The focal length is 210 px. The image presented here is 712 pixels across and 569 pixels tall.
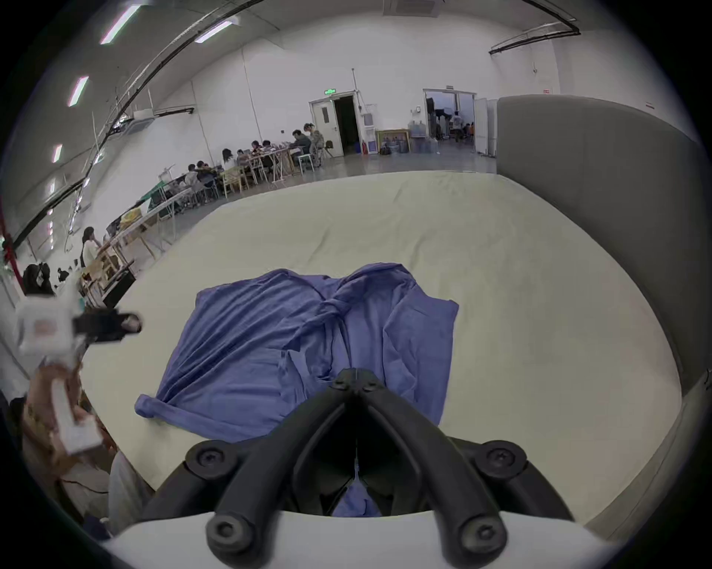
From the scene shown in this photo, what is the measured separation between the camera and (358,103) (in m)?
4.977

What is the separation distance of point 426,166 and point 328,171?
224.6cm

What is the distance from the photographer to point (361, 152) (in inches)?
239.13

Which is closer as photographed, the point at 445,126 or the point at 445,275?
the point at 445,275

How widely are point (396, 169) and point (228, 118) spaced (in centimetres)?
672.4

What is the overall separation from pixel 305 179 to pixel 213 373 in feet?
15.356

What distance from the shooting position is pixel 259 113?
5.190m

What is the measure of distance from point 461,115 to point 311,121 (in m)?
5.206

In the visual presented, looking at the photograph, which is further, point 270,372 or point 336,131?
point 336,131

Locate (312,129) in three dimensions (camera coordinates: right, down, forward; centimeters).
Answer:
(-117.8, -423.2, 465.0)

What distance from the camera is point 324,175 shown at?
169.29 inches

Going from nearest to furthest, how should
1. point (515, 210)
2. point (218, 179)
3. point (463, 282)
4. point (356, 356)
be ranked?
point (356, 356), point (463, 282), point (515, 210), point (218, 179)

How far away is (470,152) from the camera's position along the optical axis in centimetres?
534.5

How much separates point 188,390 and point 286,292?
269 mm

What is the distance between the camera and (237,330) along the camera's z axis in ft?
1.159

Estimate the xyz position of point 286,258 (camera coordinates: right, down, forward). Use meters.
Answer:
(-0.180, -0.070, 0.525)

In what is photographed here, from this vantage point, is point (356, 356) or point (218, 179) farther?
point (218, 179)

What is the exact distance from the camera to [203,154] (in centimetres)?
598.1

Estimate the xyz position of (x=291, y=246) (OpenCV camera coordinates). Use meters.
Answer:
(-0.180, -0.108, 0.568)

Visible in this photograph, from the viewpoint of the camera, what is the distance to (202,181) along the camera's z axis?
433.6cm

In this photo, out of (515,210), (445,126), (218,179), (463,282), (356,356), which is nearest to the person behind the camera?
(356,356)

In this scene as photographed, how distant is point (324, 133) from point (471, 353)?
758.8cm

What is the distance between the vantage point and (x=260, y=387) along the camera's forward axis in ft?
0.857
